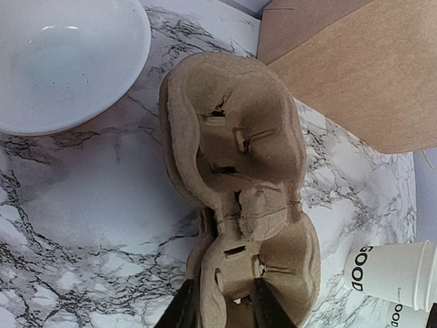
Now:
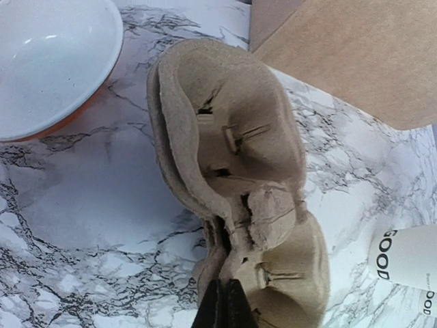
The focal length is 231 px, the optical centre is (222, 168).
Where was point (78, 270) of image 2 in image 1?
[79, 268]
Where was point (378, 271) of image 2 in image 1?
[353, 283]
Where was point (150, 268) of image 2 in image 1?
[150, 269]
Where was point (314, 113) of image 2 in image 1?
[308, 133]
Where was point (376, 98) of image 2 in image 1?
[366, 124]
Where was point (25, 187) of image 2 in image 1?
[28, 181]
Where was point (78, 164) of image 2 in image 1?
[85, 162]
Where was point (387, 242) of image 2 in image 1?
[363, 257]
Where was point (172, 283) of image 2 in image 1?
[169, 284]
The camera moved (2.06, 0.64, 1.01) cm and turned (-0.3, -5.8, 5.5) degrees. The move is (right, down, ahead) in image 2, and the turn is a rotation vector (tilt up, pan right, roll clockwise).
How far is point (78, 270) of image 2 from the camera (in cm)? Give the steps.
Match in image 1: (79, 268)
Lens distortion: too large to triangulate
Depth ≈ 12.5 cm
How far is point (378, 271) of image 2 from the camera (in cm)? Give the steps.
Match in image 1: (353, 283)
Lens distortion: too large to triangulate
Depth ≈ 22.0 cm
